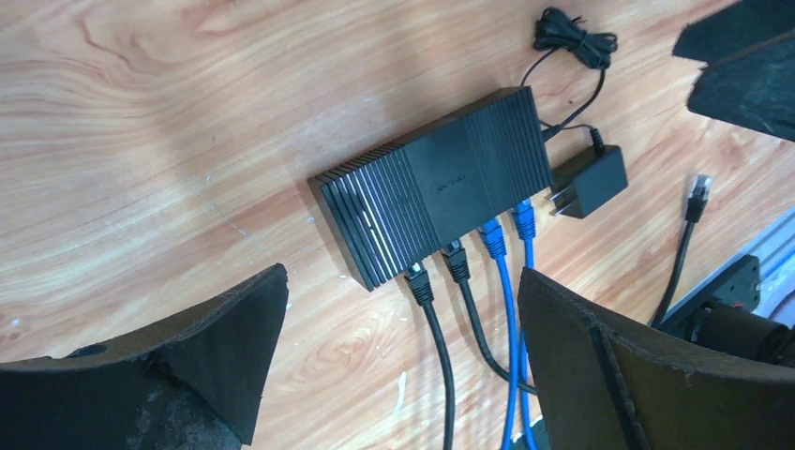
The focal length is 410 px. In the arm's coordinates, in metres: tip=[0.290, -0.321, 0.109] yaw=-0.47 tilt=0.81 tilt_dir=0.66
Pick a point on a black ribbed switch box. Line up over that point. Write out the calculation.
Black ribbed switch box: pixel (415, 192)
Where the gripper would land: (347, 240)
Error right in the picture ≈ 0.039 m
Error up in the picture ≈ 0.023 m
Picture right, in the arm's axes = (cos(yaw), sin(yaw)) = (cos(-0.47), sin(-0.47)) = (0.892, -0.453)
Picture up, in the arm's axes = (-sin(yaw), cos(yaw)) = (0.453, 0.892)
Move = error right × picture right + error up × picture up = 0.039 × (0.892, -0.453) + 0.023 × (0.453, 0.892) = (0.045, 0.003) m
Target = tip + move = (0.290, -0.321) + (0.045, 0.003) = (0.335, -0.318) m
Length of the move = √(0.045² + 0.003²) = 0.045 m
Lined up to begin with (within 0.02 m)? 0.045 ≥ 0.02, so no
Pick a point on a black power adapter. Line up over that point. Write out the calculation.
Black power adapter: pixel (589, 177)
Where the gripper would land: (347, 240)
Error right in the picture ≈ 0.179 m
Error up in the picture ≈ 0.030 m
Picture right, in the arm's axes = (cos(yaw), sin(yaw)) = (cos(-0.47), sin(-0.47)) = (0.892, -0.453)
Picture up, in the arm's axes = (-sin(yaw), cos(yaw)) = (0.453, 0.892)
Move = error right × picture right + error up × picture up = 0.179 × (0.892, -0.453) + 0.030 × (0.453, 0.892) = (0.173, -0.054) m
Target = tip + move = (0.290, -0.321) + (0.173, -0.054) = (0.463, -0.375) m
Length of the move = √(0.173² + (-0.054)²) = 0.181 m
Lined up to begin with (within 0.02 m)? 0.181 ≥ 0.02, so no
